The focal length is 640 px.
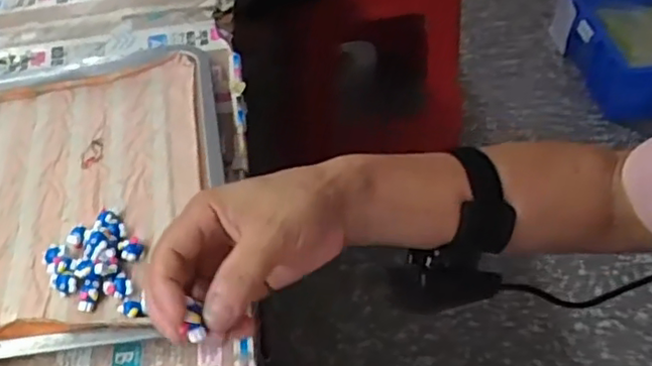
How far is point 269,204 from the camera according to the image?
0.342 meters

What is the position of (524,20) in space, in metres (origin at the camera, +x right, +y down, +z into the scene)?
(0.450, -0.384, 1.642)

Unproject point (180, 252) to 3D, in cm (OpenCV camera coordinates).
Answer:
(-7.8, 3.7, 33.3)

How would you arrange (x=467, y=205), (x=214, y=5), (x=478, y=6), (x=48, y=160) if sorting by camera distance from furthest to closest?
1. (x=478, y=6)
2. (x=214, y=5)
3. (x=48, y=160)
4. (x=467, y=205)

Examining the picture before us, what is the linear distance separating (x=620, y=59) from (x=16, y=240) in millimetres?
1250

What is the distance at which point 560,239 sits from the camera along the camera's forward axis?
0.445m

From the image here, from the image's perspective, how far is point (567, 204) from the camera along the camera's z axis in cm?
43.5

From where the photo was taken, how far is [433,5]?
3.855 ft

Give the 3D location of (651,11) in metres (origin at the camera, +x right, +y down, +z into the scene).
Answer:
(0.662, -0.360, 1.516)

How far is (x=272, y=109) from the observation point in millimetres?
1432

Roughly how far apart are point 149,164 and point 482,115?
1092mm

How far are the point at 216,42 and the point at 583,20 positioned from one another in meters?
1.019

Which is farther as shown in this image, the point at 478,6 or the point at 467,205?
the point at 478,6

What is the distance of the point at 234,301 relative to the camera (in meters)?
0.320

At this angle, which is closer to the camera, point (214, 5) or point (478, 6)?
point (214, 5)

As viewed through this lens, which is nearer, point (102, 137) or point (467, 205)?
point (467, 205)

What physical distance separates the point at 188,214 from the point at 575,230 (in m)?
0.248

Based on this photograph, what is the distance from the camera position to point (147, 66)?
585 millimetres

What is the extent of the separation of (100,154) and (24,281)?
0.136 metres

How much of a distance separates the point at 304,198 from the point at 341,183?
29 mm

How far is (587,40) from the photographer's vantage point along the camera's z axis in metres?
1.440

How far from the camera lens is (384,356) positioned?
45.95 inches

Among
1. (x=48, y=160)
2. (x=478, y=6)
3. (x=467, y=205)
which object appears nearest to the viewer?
(x=467, y=205)
